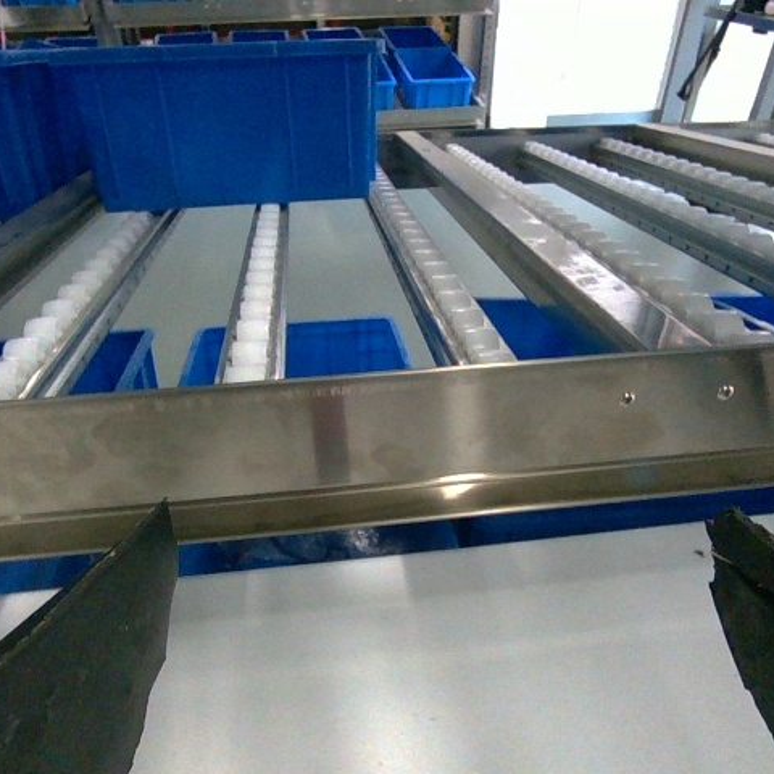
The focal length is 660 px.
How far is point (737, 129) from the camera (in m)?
1.260
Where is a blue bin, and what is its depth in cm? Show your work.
Location: (212, 141)
Edges: (86, 130), (375, 121)
Size in pixels = sqrt((375 - 86)**2 + (130 - 121)**2) = 289 px
Actual size ~ 31.1 cm
Depth = focal length * actual size / size in pixels = 660 * 31.1 / 289 = 71.0 cm
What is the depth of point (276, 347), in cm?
43.1
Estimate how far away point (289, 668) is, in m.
0.378
